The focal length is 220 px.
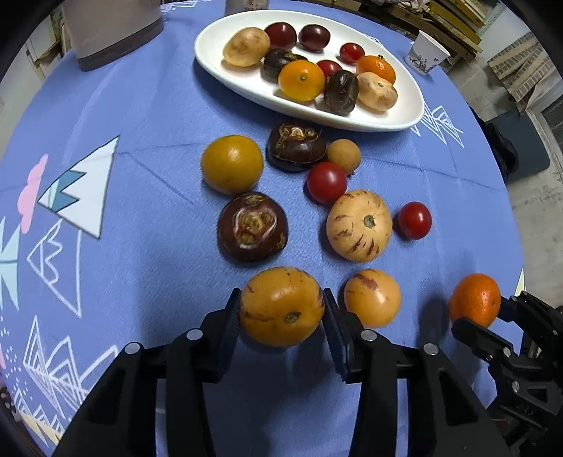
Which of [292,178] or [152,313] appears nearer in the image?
[152,313]

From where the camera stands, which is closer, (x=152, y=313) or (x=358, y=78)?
(x=152, y=313)

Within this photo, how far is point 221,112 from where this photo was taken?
5.93 inches

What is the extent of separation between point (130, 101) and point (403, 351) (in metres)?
0.276

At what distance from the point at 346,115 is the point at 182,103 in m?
0.145

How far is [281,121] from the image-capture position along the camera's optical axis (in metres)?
0.158

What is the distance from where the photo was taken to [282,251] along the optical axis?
137mm

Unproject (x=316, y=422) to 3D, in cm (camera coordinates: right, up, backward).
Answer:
(2.5, -13.4, -11.5)

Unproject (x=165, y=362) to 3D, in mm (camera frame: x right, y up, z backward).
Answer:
(-45, -47, -64)

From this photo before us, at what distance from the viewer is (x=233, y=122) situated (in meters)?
0.150

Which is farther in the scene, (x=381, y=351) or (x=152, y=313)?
(x=152, y=313)

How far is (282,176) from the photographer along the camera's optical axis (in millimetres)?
147

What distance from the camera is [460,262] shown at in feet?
0.561

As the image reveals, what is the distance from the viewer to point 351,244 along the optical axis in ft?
0.388

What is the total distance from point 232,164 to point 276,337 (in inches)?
3.58

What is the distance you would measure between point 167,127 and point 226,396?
202mm

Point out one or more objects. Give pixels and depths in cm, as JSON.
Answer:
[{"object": "small tan fruit", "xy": [344, 155], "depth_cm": 13.7}, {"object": "striped pale fruit", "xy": [358, 225], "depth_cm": 11.9}, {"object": "yellow-orange speckled fruit", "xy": [281, 307], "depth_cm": 9.2}, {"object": "smaller pale fruit", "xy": [372, 297], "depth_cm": 11.6}, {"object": "yellow fruit", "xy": [232, 164], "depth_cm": 10.9}, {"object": "white oval plate", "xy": [404, 116], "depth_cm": 16.6}]

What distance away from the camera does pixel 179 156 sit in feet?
0.449
